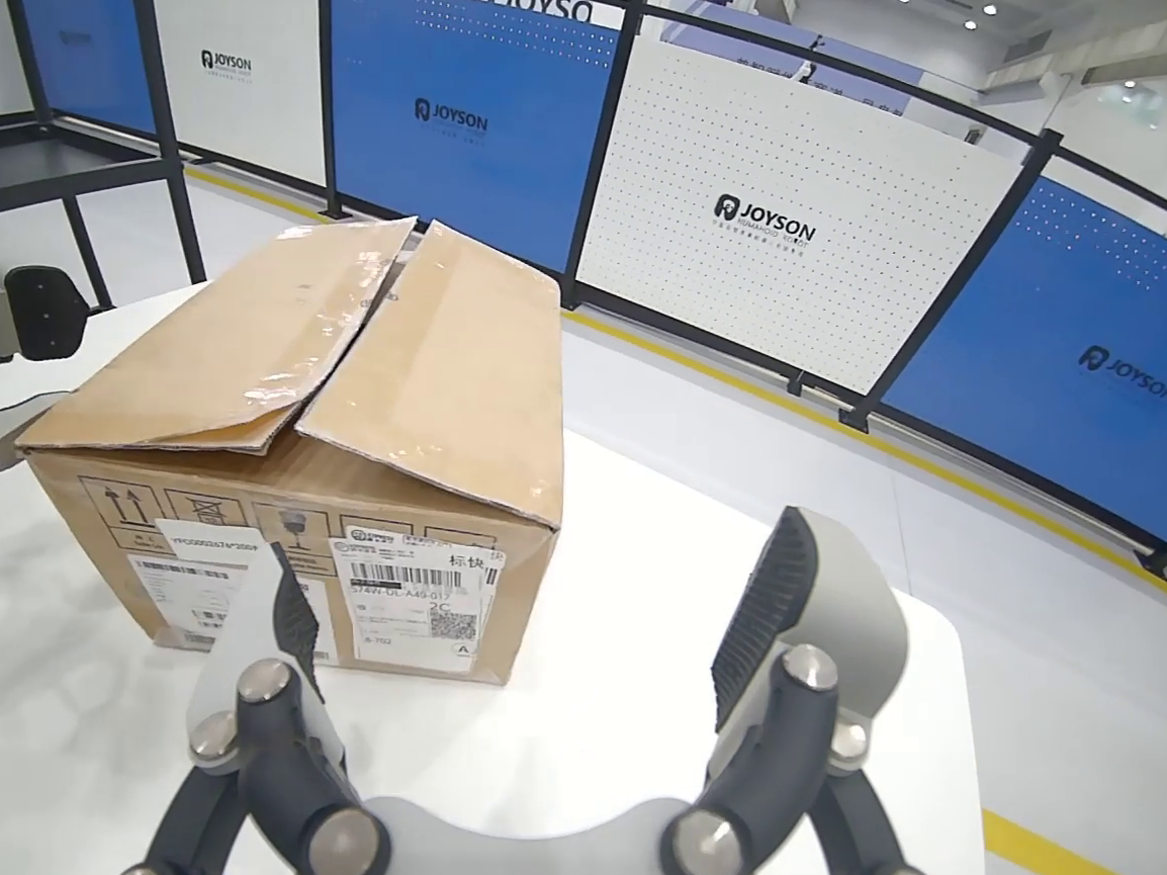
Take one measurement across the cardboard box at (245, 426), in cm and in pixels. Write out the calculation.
Real span: about 23.9 cm
Endpoints: (57, 404), (561, 465)
Span in pixels = sqrt((561 - 57)^2 + (465 - 404)^2) = 508 px
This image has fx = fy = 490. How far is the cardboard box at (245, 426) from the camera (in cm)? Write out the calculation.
Distance from the camera = focal length * real span / span in pixels = 490 * 23.9 / 508 = 23.1 cm
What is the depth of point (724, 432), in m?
1.857
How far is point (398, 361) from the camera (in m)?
0.257
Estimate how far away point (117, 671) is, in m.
0.301
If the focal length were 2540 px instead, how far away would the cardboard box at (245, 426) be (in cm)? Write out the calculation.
Distance from the camera = focal length * real span / span in pixels = 2540 * 23.9 / 508 = 119.5 cm
